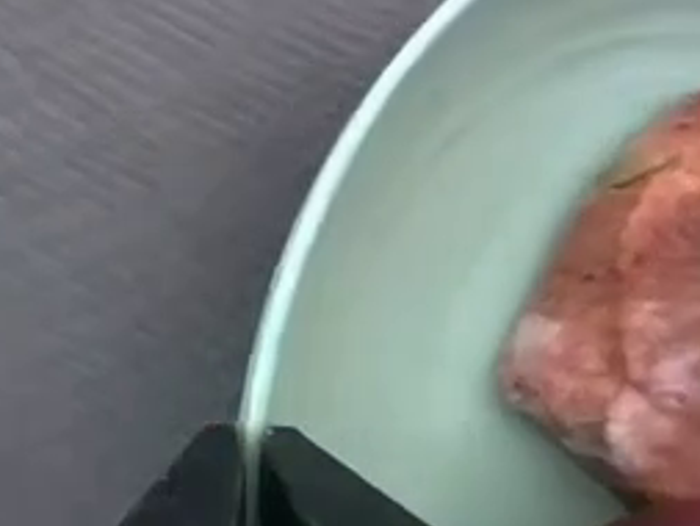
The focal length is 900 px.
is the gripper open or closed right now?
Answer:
it's closed, with its dark fingers pinched on the rim.
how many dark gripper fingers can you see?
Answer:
two of them
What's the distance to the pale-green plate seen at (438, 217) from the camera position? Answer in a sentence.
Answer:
Relative to the camera, the pale-green plate seen at (438, 217) sits at a depth of 13.6cm.
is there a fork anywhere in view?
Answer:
no, none in view
